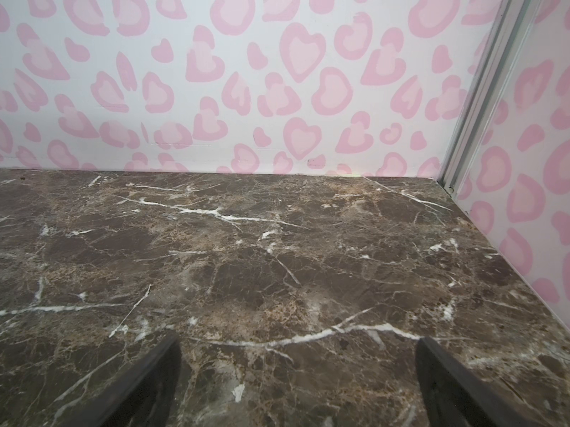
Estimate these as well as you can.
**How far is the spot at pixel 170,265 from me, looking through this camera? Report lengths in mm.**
284

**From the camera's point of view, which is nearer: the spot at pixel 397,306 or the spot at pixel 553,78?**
spot at pixel 397,306

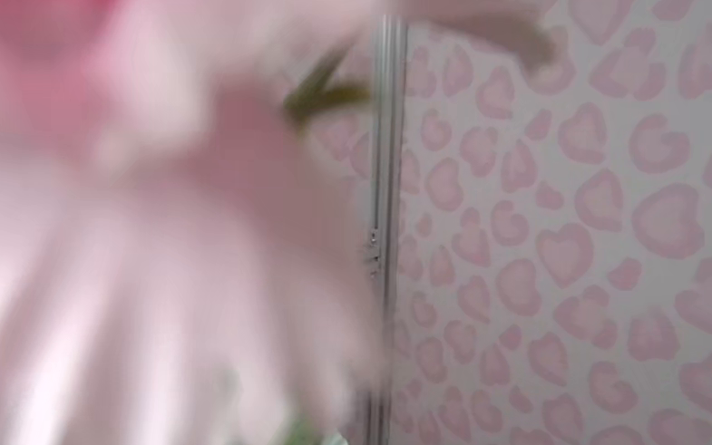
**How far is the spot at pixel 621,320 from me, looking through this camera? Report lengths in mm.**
797

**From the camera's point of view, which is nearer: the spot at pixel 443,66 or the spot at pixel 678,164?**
spot at pixel 678,164

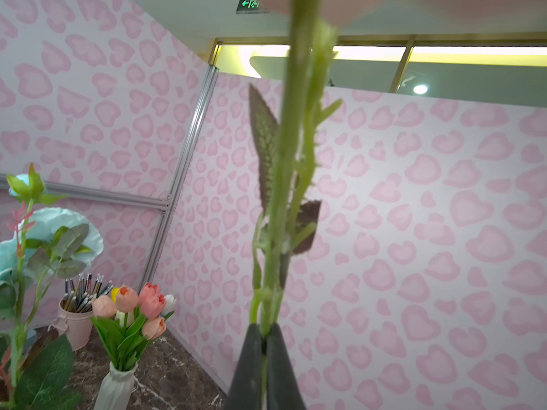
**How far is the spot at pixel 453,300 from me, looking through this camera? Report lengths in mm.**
516

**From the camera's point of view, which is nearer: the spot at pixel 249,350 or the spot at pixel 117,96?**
spot at pixel 249,350

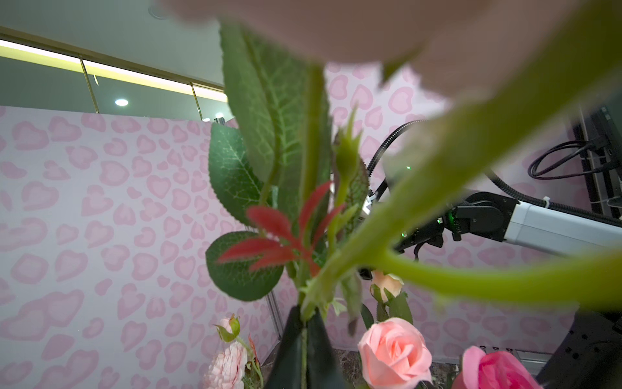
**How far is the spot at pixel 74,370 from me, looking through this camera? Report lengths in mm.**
478

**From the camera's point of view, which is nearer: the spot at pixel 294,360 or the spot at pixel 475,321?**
spot at pixel 294,360

